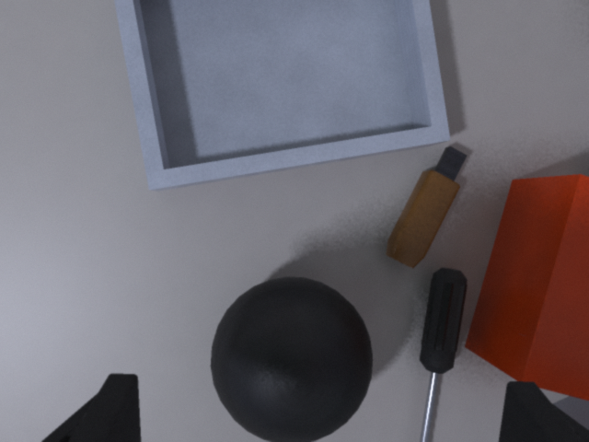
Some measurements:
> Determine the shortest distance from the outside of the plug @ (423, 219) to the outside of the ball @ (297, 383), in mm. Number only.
28
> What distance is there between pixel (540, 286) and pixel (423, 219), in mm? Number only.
49
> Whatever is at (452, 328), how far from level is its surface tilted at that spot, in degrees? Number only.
6
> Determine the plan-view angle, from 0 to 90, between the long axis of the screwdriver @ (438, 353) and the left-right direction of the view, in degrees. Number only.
81
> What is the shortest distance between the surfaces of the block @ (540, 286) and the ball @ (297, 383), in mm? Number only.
48
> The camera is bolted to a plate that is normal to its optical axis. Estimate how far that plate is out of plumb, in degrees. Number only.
84
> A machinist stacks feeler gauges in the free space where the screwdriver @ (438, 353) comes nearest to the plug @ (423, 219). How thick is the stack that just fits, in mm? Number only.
8
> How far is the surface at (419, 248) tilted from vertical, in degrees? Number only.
90
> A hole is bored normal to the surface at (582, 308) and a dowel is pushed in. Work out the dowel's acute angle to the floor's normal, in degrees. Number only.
0
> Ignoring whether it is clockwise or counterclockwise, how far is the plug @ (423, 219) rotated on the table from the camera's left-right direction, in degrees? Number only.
63
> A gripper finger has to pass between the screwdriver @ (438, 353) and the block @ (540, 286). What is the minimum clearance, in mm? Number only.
6
